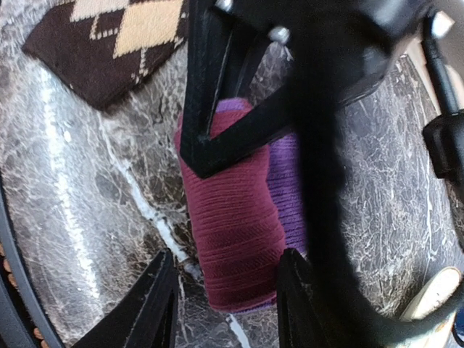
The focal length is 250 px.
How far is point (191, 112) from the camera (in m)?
0.090
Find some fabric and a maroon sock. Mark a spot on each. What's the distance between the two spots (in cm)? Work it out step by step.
Fabric: pixel (102, 45), depth ~ 10.4 cm
Maroon sock: pixel (239, 235), depth ~ 9.1 cm
Offset in the image plane ~ 11.2 cm
Depth offset = 10.4 - 9.1 = 1.3 cm
Distance = sqrt(offset in the image plane**2 + depth offset**2) = sqrt(11.2**2 + 1.3**2) = 11.3 cm
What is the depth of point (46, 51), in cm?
9.2
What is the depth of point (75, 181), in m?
0.104
